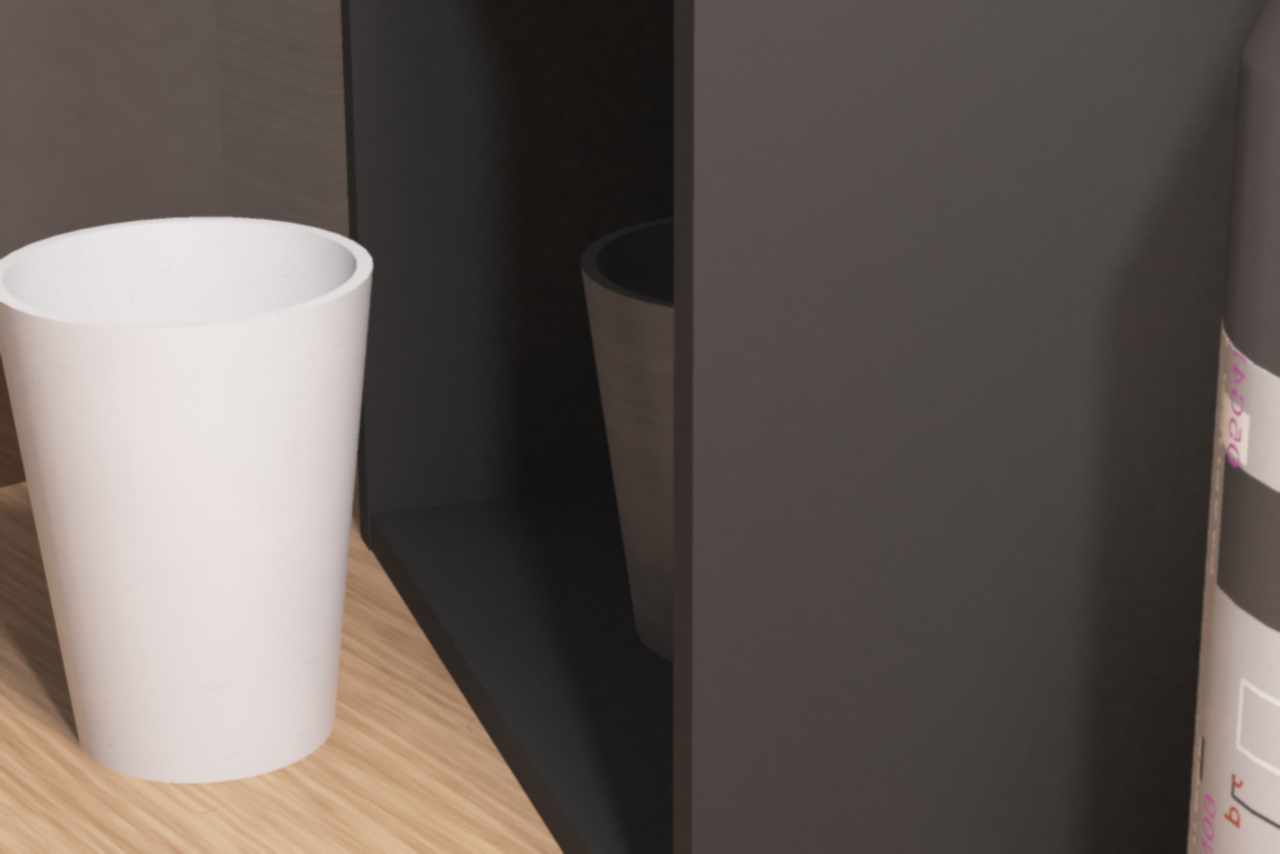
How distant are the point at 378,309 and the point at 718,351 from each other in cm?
24.5

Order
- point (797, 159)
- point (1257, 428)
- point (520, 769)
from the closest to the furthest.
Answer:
point (1257, 428)
point (797, 159)
point (520, 769)

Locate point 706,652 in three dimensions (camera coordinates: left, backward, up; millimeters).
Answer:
(-11, -478, -36)

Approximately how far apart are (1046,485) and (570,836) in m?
0.129

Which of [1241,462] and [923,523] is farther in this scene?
[923,523]

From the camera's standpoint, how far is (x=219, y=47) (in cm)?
389.2

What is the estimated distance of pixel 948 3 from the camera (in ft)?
1.491

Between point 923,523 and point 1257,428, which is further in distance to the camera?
point 923,523

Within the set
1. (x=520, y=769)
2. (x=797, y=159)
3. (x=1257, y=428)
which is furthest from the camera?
(x=520, y=769)

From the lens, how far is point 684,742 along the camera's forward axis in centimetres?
48.6

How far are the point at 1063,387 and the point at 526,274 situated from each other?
9.54 inches

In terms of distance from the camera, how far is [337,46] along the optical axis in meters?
3.706

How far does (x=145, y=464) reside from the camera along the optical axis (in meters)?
0.568

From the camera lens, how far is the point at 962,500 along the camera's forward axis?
1.586ft

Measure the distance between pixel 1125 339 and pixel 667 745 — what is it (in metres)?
0.152

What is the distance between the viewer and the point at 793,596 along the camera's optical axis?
0.479m

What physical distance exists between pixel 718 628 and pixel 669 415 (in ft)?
0.426

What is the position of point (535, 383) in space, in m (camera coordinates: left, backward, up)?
(0.025, -0.713, 0.010)

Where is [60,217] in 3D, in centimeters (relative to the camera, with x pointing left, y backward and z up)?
(75.6, -394.0, 27.3)

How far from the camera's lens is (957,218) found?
46.7 cm

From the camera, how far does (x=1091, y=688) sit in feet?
1.650

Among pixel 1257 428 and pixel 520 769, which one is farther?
pixel 520 769
